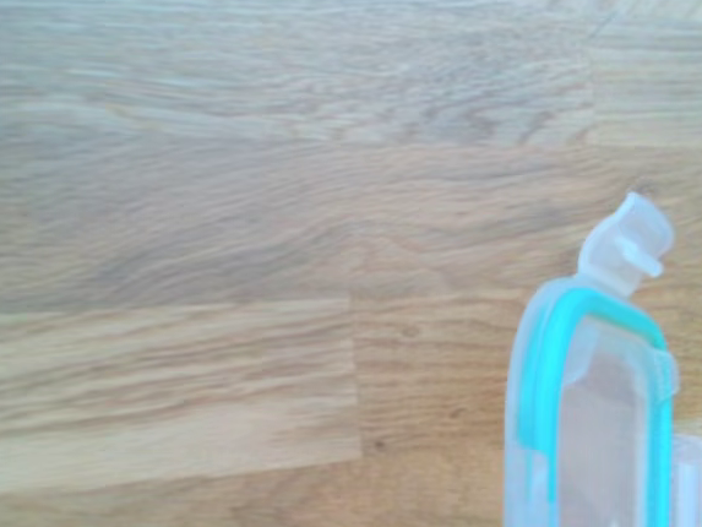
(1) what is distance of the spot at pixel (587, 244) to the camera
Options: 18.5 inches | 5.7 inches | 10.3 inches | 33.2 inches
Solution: 10.3 inches
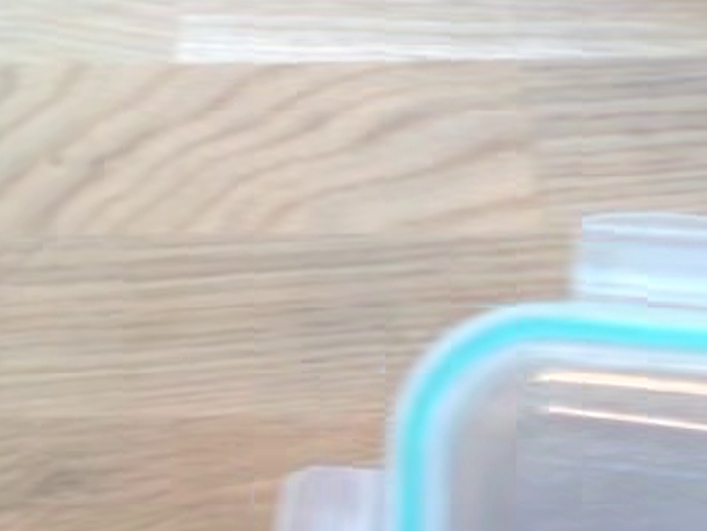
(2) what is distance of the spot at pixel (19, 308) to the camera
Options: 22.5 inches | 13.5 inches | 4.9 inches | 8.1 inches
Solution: 13.5 inches
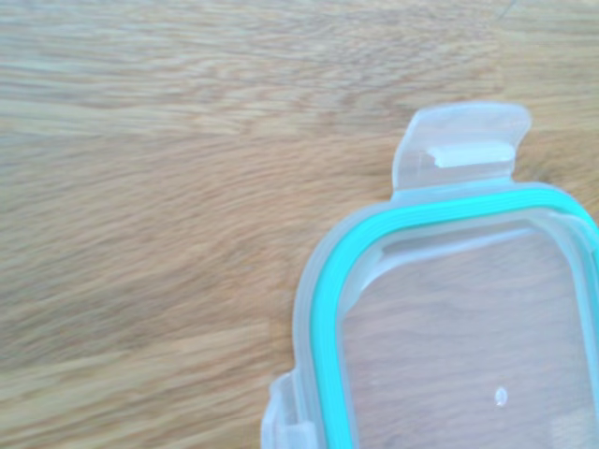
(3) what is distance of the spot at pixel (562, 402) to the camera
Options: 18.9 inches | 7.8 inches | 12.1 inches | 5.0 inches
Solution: 7.8 inches
